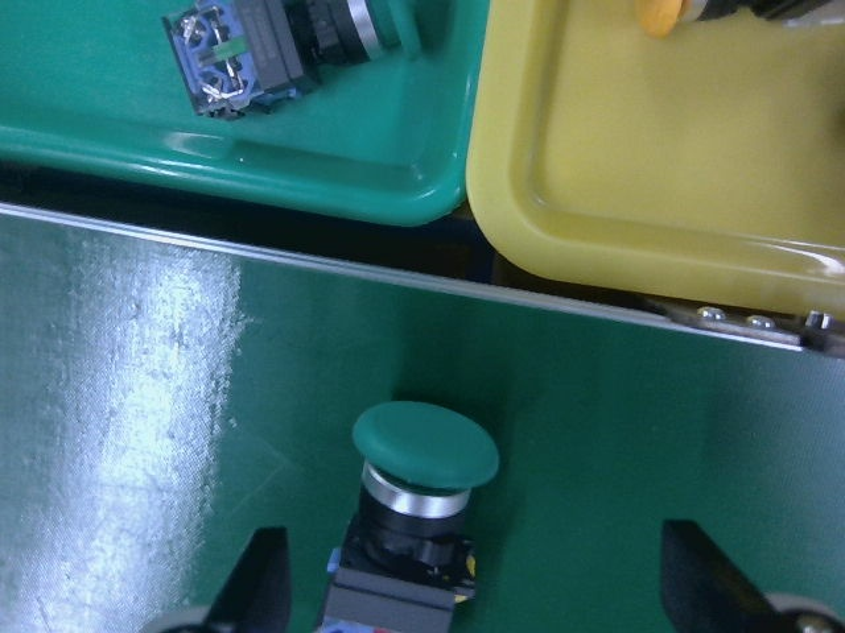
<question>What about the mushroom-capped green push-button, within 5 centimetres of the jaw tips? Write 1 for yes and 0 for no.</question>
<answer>1</answer>
